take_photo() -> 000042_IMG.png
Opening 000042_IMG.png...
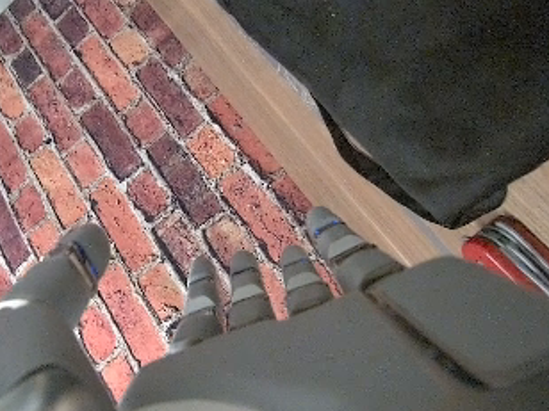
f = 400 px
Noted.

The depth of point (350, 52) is twenty-nine centimetres.
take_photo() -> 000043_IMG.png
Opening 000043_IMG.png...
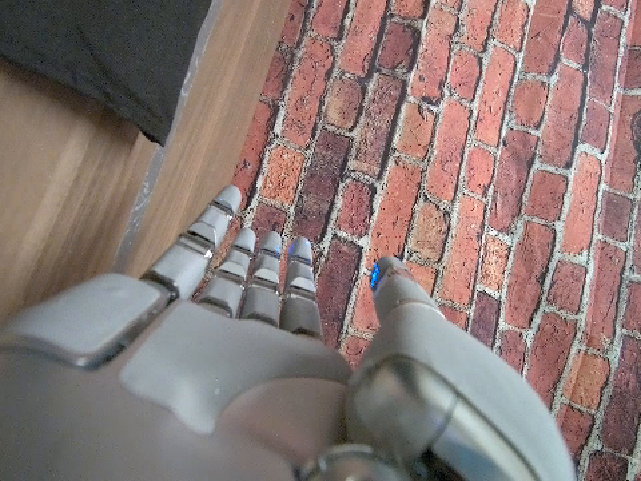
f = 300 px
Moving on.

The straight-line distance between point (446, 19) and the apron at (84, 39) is sixty-six centimetres.
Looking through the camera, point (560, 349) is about fifty-seven centimetres away.
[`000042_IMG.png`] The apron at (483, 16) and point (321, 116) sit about twenty-three centimetres from each other.
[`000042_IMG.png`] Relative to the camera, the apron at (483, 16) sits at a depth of twenty centimetres.
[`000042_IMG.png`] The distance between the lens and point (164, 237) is sixty-seven centimetres.
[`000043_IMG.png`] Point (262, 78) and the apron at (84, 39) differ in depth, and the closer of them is the apron at (84, 39).
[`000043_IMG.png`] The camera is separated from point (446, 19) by sixty centimetres.
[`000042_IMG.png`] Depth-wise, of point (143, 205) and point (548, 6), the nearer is point (548, 6).
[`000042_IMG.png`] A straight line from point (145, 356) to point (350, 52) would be fifty-two centimetres long.
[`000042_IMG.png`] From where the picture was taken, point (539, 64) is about nineteen centimetres away.
